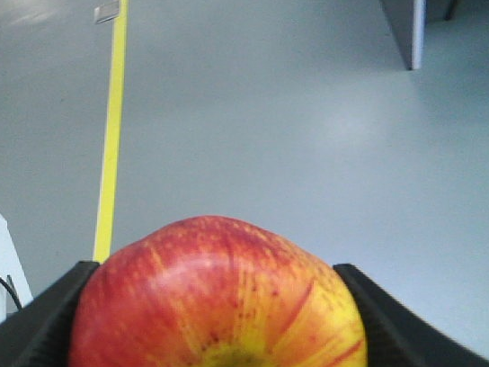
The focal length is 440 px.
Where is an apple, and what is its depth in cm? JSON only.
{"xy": [212, 317], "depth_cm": 9.0}
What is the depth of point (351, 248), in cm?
115.5
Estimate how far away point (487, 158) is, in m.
1.148
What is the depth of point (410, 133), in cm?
125.3
